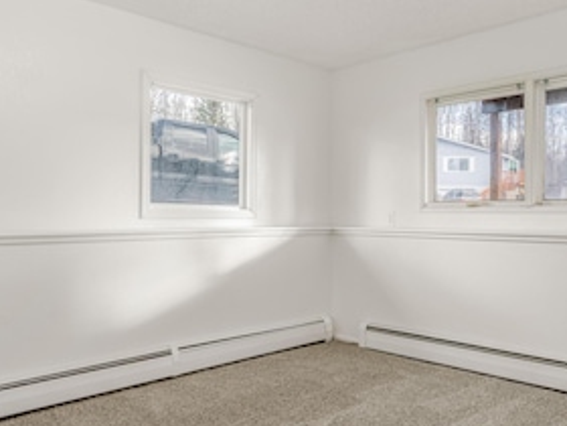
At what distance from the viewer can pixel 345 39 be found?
4.04m

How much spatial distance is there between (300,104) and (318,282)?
1.54 m

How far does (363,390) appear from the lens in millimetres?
3314

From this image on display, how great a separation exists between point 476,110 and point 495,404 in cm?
205

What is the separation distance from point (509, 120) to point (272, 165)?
5.94 feet

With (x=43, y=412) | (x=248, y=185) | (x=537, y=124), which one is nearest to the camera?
(x=43, y=412)

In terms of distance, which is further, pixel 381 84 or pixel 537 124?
pixel 381 84

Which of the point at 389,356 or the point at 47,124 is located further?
the point at 389,356

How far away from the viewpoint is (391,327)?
4.27 m

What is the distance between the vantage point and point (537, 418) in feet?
9.39

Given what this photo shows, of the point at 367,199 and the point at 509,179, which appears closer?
the point at 509,179

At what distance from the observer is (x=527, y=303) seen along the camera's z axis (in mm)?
3516

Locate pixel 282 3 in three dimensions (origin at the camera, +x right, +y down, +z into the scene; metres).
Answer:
(0.00, -1.31, 3.36)

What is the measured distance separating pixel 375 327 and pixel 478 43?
7.49 ft

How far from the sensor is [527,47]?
3578 mm

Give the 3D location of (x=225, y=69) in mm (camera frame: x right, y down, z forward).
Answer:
(-429, -1080, 4077)

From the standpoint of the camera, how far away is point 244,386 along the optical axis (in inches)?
135

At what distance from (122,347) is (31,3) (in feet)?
6.95

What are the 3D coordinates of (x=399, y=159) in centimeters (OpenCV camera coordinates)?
(94, -44, 435)

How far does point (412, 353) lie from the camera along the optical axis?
4.07m

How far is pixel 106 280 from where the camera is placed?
11.1ft

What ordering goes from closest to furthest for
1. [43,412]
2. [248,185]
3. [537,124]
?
[43,412], [537,124], [248,185]

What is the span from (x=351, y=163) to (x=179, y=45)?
1.76m
